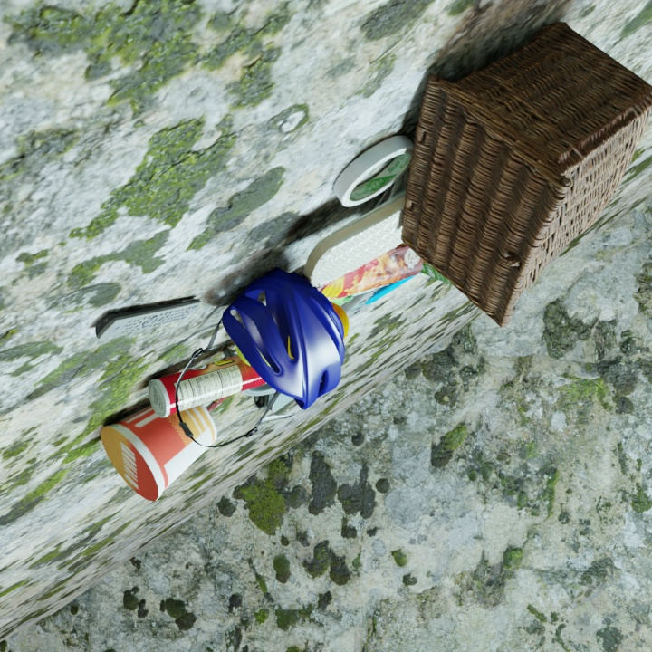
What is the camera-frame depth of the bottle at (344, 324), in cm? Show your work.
Opposite edges: (289, 350), (342, 307)
True span across the line of sight: about 9.7 cm
Span in the image = sqrt((342 - 289)^2 + (350 - 307)^2) = 68 px
Focal length: about 830 px
Depth = focal length * true span / span in the image = 830 * 9.7 / 68 = 118.4 cm
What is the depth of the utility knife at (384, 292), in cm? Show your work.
Opposite edges: (349, 308), (414, 276)
True span across the line of sight: about 11.8 cm
Span in the image = sqrt((414 - 349)^2 + (308 - 276)^2) = 72 px
Depth = focal length * true span / span in the image = 830 * 11.8 / 72 = 136.0 cm
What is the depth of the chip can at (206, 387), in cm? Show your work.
Opposite edges: (149, 401), (255, 371)
True span across the line of sight: about 14.9 cm
Span in the image = sqrt((255 - 149)^2 + (401 - 371)^2) = 110 px
Depth = focal length * true span / span in the image = 830 * 14.9 / 110 = 112.4 cm
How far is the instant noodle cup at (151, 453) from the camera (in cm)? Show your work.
Opposite edges: (128, 485), (206, 408)
True span across the line of sight: about 15.6 cm
Span in the image = sqrt((206 - 128)^2 + (485 - 408)^2) = 110 px
Depth = focal length * true span / span in the image = 830 * 15.6 / 110 = 117.7 cm
